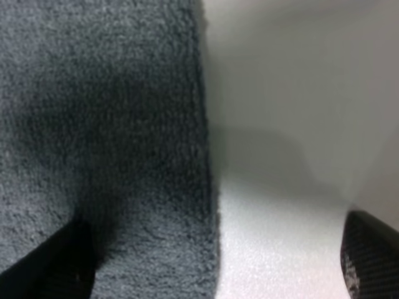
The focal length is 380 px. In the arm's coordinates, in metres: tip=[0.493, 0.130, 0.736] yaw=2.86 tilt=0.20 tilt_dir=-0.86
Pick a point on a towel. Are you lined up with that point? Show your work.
Towel: at (106, 125)
Going straight down, the gripper lands at: (212, 243)
Error right in the image ≈ -0.028 m
Error up in the image ≈ 0.042 m
Image right, in the arm's axes = (cos(yaw), sin(yaw)) = (cos(2.86), sin(2.86)) = (-0.961, 0.278)
Image up, in the arm's axes = (-sin(yaw), cos(yaw)) = (-0.278, -0.961)
Move = error right × image right + error up × image up = -0.028 × (-0.961, 0.278) + 0.042 × (-0.278, -0.961) = (0.015, -0.048) m
Target = tip + move = (0.493, 0.130) + (0.015, -0.048) = (0.508, 0.082) m
Length of the move = √(0.015² + (-0.048)²) = 0.050 m
Lined up (within 0.02 m)? 0.050 ≥ 0.02, so no
